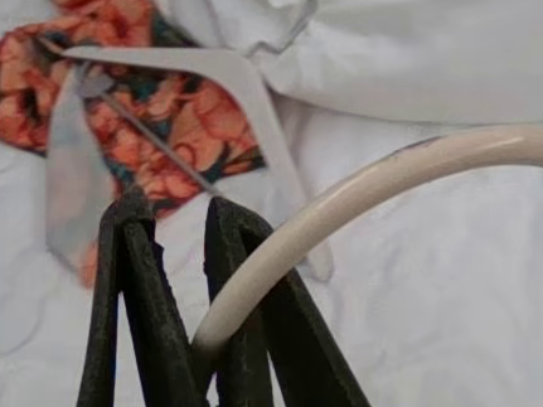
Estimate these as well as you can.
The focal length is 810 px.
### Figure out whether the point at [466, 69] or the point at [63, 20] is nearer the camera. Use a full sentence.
Measured from the camera, the closer of the point at [63, 20] and the point at [466, 69] is the point at [466, 69].

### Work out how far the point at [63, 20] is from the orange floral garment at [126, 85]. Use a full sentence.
The distance of the point at [63, 20] from the orange floral garment at [126, 85] is about 5.5 inches.

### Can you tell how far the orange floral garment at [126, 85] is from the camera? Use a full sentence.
The scene depth at the orange floral garment at [126, 85] is 37.3 inches.

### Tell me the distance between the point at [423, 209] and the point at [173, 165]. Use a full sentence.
The point at [173, 165] lies at a distance from the point at [423, 209] of about 10.4 inches.

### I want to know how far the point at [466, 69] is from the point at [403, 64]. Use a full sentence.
The point at [466, 69] and the point at [403, 64] sit about 2.3 inches from each other.

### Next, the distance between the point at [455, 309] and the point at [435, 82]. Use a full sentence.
The distance from the point at [455, 309] to the point at [435, 82] is 8.8 inches.

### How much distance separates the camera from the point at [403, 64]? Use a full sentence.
From the viewpoint of this photo, the point at [403, 64] is 32.4 inches away.

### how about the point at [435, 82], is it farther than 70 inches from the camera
no

